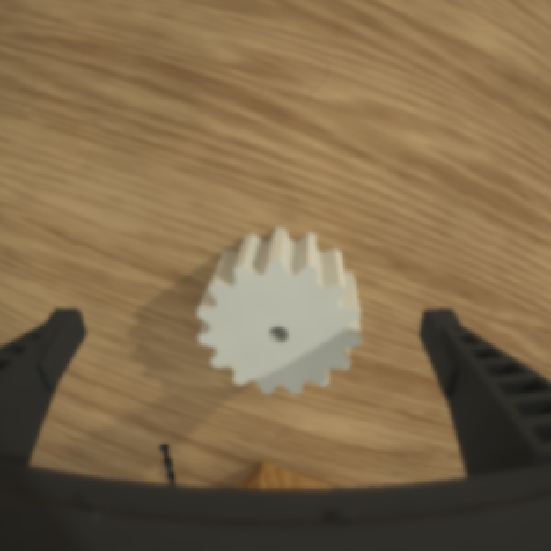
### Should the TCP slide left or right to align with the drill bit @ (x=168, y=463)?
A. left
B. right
A

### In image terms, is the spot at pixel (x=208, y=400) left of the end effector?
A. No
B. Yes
B

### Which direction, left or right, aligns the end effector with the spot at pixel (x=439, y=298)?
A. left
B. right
B

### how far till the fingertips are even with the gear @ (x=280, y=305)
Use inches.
0.5in

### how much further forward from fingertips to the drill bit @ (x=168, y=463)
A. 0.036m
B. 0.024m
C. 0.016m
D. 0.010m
A

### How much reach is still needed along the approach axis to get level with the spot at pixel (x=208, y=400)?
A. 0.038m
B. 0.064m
A

